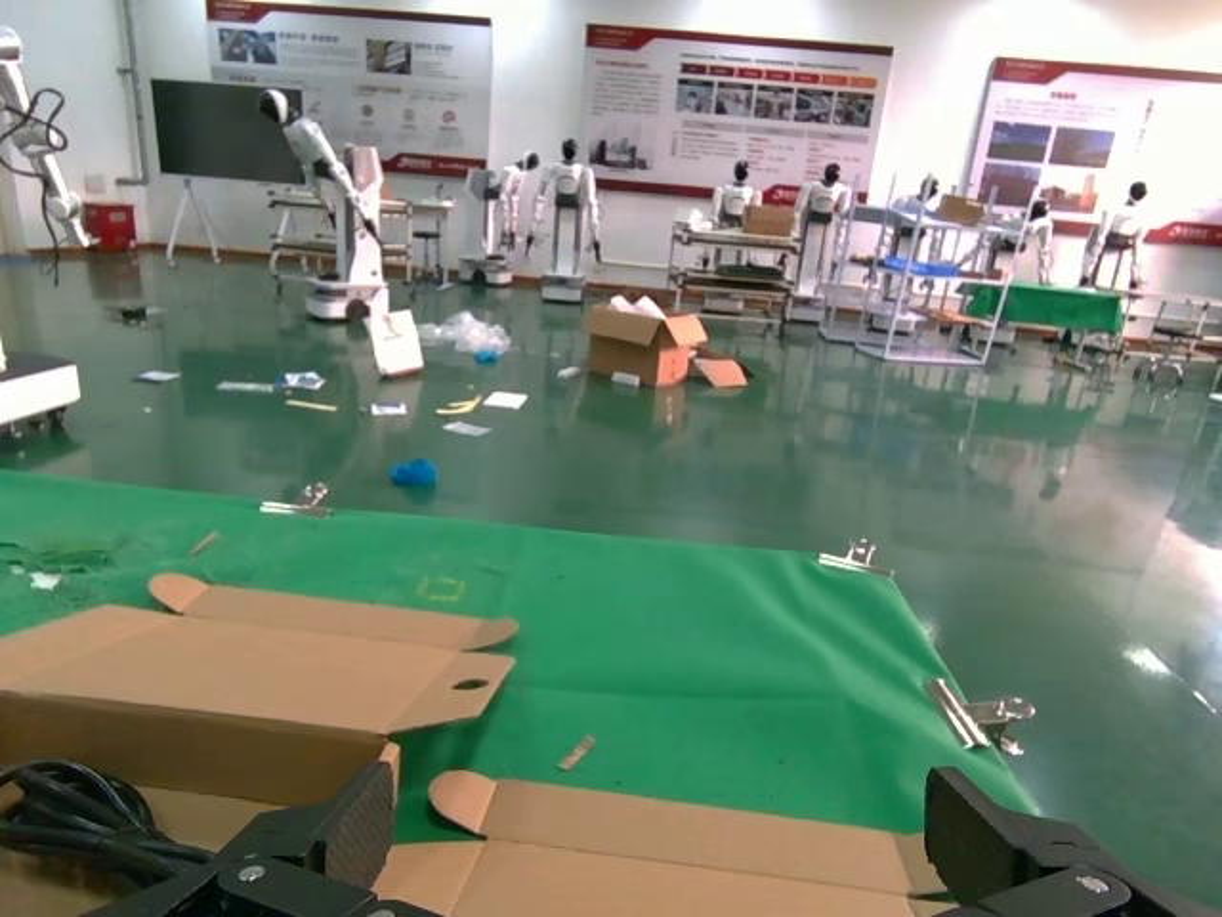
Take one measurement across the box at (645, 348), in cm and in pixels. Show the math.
Actual span ≈ 59.5 cm
Endpoints: (590, 342), (690, 353)
Span in pixels = sqrt((690 - 590)^2 + (353 - 342)^2) = 101 px
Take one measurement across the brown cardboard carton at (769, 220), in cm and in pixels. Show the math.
Actual span ≈ 38.1 cm
Endpoints: (745, 220), (793, 220)
Span in pixels = 793 - 745 = 48 px
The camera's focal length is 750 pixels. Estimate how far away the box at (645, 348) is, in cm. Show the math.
Depth = focal length * actual span / span in pixels = 750 * 59.5 / 101 = 441.8 cm
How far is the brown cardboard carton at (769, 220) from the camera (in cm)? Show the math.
Depth = focal length * actual span / span in pixels = 750 * 38.1 / 48 = 595.3 cm
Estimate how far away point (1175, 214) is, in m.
5.919
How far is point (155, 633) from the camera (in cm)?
54.3
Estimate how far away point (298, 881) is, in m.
0.105
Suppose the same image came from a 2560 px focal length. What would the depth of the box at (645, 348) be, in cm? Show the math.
Depth = focal length * actual span / span in pixels = 2560 * 59.5 / 101 = 1508.1 cm
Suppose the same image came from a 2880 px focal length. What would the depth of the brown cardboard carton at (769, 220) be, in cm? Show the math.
Depth = focal length * actual span / span in pixels = 2880 * 38.1 / 48 = 2286.0 cm
